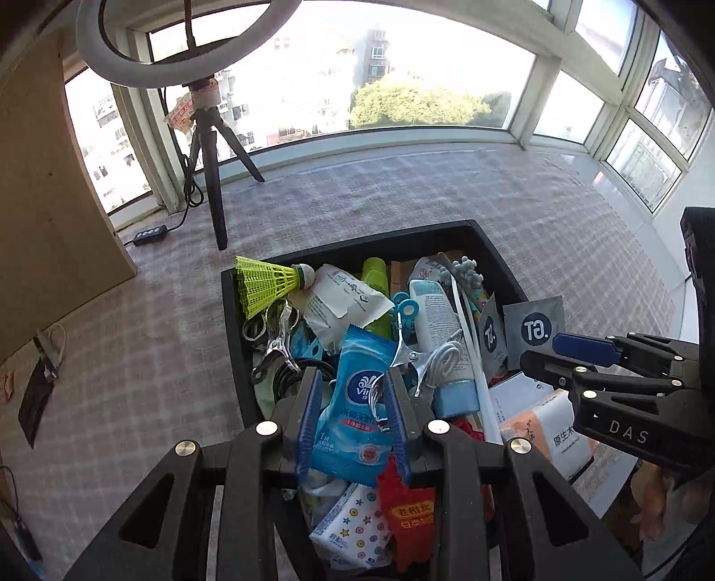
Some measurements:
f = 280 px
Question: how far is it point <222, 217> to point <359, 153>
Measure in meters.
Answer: 0.285

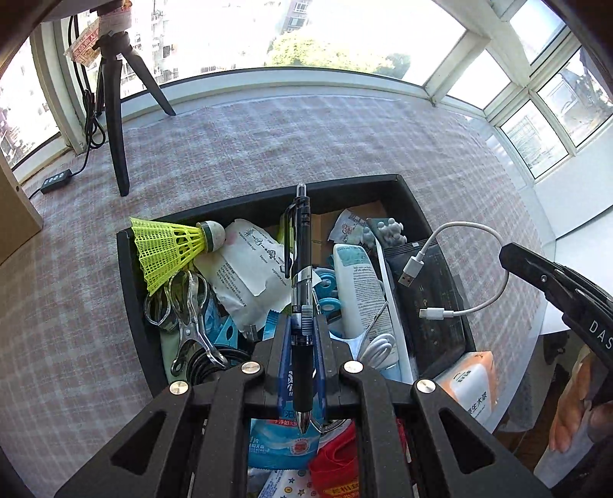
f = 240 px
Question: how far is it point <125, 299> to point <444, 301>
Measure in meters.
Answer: 0.291

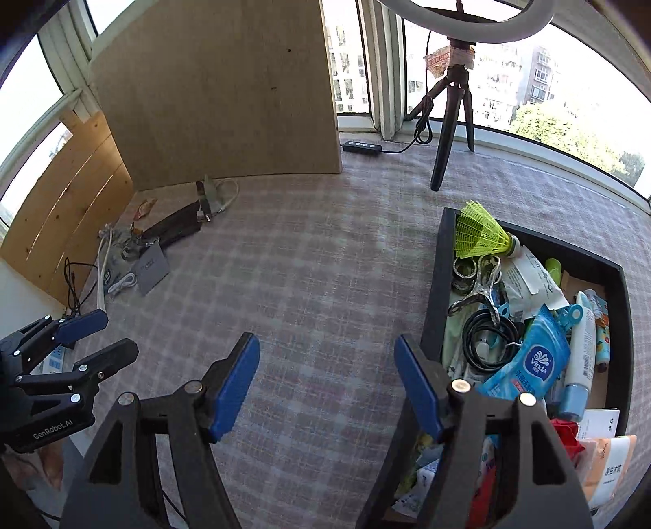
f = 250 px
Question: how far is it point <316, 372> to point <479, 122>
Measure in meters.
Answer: 0.503

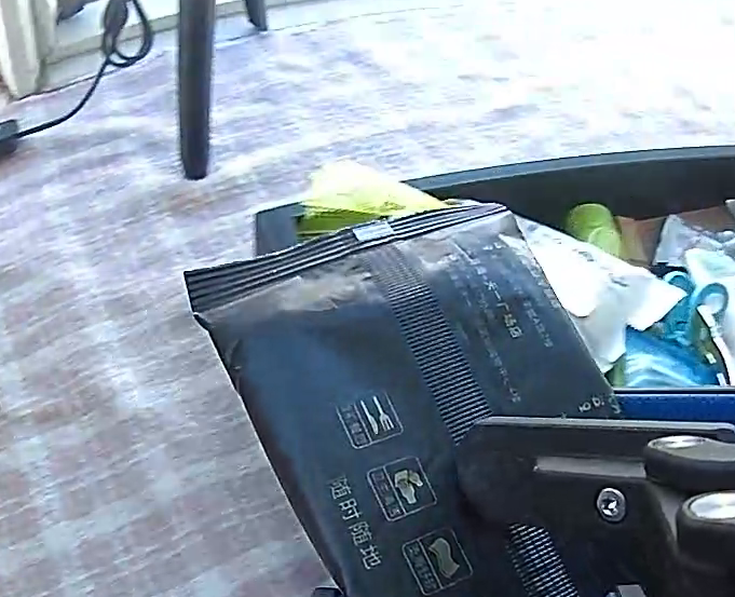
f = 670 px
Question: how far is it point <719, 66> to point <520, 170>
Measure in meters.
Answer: 0.355

